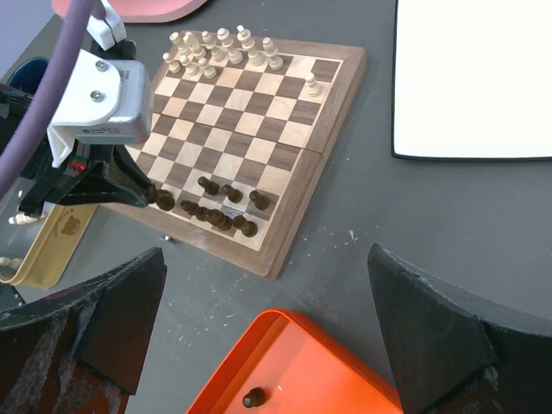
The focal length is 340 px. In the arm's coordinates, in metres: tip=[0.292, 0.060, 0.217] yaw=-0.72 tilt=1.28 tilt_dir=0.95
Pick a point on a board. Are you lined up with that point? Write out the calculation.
Board: at (246, 128)
Going straight down, the gripper lands at: (332, 307)
Offset right in the image ≈ -0.087 m
Offset up in the image ≈ 0.206 m
Image right, in the arm's axes = (cos(yaw), sin(yaw)) = (cos(-0.72), sin(-0.72)) = (0.752, -0.659)
Image up, in the arm's axes = (-sin(yaw), cos(yaw)) = (0.659, 0.752)
Move = offset right × image right + offset up × image up = -0.087 × (0.752, -0.659) + 0.206 × (0.659, 0.752) = (0.070, 0.212) m
Target = tip + move = (0.292, 0.060) + (0.070, 0.212) = (0.362, 0.272) m
Distance to move = √(0.070² + 0.212²) = 0.223 m
Lined up (within 0.02 m)? 0.223 ≥ 0.02, so no
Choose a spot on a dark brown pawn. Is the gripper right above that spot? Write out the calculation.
Dark brown pawn: at (210, 185)
Going straight down, the gripper lands at: (332, 307)
Offset right in the image ≈ -0.123 m
Offset up in the image ≈ 0.130 m
Image right, in the arm's axes = (cos(yaw), sin(yaw)) = (cos(-0.72), sin(-0.72)) = (0.752, -0.659)
Image up, in the arm's axes = (-sin(yaw), cos(yaw)) = (0.659, 0.752)
Move = offset right × image right + offset up × image up = -0.123 × (0.752, -0.659) + 0.130 × (0.659, 0.752) = (-0.007, 0.179) m
Target = tip + move = (0.292, 0.060) + (-0.007, 0.179) = (0.285, 0.239) m
Distance to move = √((-0.007)² + 0.179²) = 0.179 m
Lined up (within 0.02 m)? 0.179 ≥ 0.02, so no
